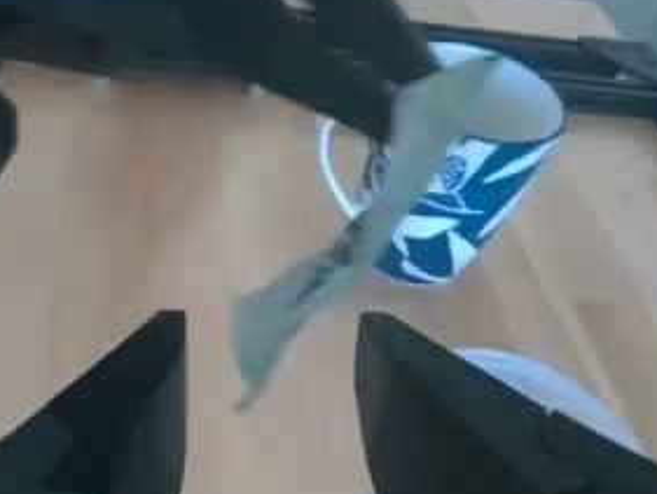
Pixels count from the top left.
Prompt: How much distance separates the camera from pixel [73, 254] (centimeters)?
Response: Roughly 37.9 cm

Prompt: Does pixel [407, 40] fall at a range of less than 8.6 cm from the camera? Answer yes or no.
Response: No

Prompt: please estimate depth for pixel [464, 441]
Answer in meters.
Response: Roughly 0.079 m

